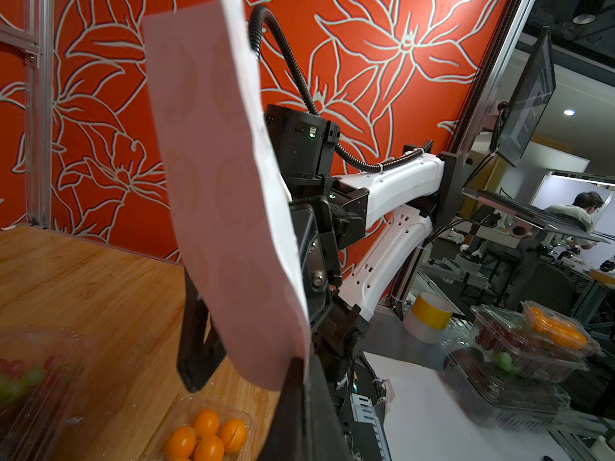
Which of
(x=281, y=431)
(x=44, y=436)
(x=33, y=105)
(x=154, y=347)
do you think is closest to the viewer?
(x=281, y=431)

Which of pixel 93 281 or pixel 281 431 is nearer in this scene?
pixel 281 431

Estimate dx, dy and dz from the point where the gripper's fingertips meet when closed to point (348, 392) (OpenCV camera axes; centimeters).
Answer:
(7.4, 21.7, 36.8)

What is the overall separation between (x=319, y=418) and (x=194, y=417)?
382mm

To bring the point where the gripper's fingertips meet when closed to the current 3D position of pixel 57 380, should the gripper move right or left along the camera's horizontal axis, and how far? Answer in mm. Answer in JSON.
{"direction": "left", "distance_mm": 276}

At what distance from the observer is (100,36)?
1.881ft

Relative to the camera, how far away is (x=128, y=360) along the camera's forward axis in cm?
39.7

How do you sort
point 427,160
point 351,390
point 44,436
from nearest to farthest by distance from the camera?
1. point 44,436
2. point 427,160
3. point 351,390

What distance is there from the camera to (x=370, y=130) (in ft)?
2.212

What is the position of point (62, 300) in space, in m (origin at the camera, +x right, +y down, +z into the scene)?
(-0.443, 0.117, 0.455)

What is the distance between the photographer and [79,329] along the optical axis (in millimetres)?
415

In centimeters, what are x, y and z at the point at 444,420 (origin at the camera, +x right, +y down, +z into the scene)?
(24.7, 32.1, 48.5)

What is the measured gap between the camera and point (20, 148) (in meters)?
0.593

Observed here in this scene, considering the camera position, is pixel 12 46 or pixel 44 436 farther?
pixel 12 46

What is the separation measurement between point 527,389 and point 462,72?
664mm

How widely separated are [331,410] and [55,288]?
2.081 ft

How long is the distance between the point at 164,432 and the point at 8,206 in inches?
26.63

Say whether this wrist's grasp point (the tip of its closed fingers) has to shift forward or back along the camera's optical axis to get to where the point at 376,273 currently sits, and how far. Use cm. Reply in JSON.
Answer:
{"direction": "forward", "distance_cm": 33.8}

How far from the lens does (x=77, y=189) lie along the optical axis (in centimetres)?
67.7

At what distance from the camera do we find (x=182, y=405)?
363 mm

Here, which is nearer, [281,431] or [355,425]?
[281,431]

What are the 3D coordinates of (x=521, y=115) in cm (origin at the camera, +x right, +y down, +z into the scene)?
(46.5, -23.5, 56.8)

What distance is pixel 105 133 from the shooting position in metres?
0.638

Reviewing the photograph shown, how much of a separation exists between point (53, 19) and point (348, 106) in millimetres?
704

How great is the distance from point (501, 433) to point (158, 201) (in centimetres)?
90.1

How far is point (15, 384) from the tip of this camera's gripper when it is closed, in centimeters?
36.0

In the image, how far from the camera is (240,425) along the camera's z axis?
33.4cm
